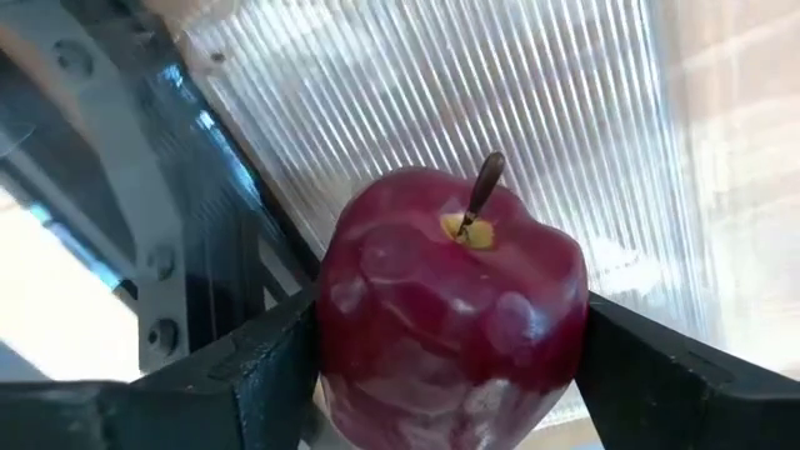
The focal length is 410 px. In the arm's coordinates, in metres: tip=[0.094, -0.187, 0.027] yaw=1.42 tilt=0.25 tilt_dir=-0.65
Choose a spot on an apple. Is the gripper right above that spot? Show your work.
Apple: pixel (451, 311)
Where the gripper would land: (441, 299)
Gap right in the picture ≈ 0.002 m
Gap up in the picture ≈ 0.023 m, ignoring height (the point only appears below the landing spot because of the viewpoint)
Picture right, in the arm's axes = (cos(yaw), sin(yaw)) = (cos(1.42), sin(1.42)) = (0.150, 0.989)
Picture up, in the arm's axes = (-sin(yaw), cos(yaw)) = (-0.989, 0.150)
Move = gap right × picture right + gap up × picture up = 0.002 × (0.150, 0.989) + 0.023 × (-0.989, 0.150) = (-0.022, 0.005) m
Target = tip + move = (0.094, -0.187) + (-0.022, 0.005) = (0.072, -0.182) m
Distance to move = √((-0.022)² + 0.005²) = 0.023 m
Lined up (within 0.02 m)? 0.023 ≥ 0.02, so no
